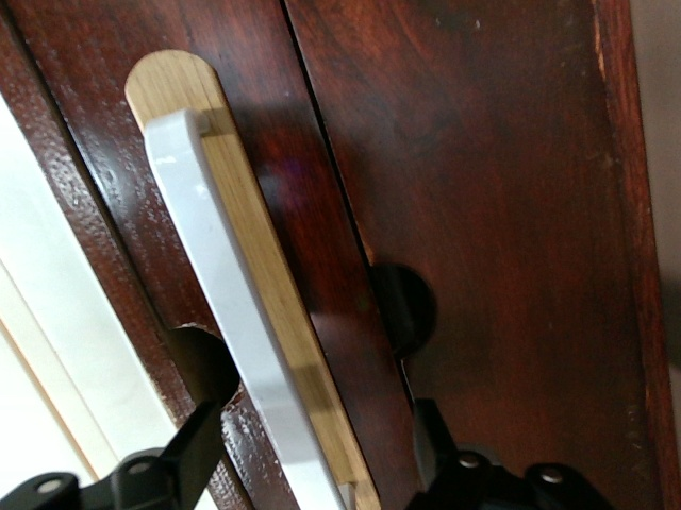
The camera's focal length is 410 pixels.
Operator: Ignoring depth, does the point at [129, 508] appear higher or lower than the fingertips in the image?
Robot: lower
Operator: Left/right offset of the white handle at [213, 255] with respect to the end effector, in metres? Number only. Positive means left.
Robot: 0.026
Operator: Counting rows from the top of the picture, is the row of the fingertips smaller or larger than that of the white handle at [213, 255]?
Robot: larger
